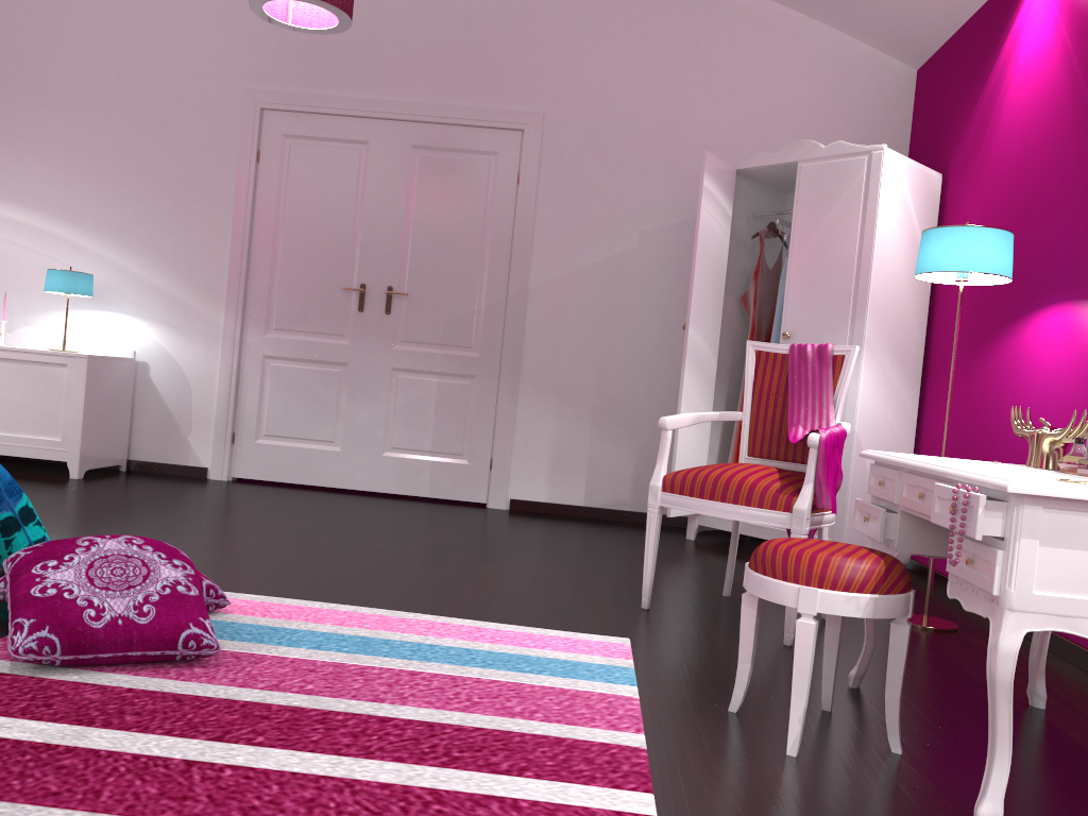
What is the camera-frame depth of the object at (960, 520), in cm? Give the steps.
Edge pixels: (967, 486), (952, 566)
Actual size parallel to the image plane ≈ 14.2 cm
Size in pixels = sqrt((967 - 952)^2 + (566 - 486)^2) = 81 px
Focal length ≈ 940 px
Distance from the camera = focal length * actual size / size in pixels = 940 * 14.2 / 81 = 164.8 cm
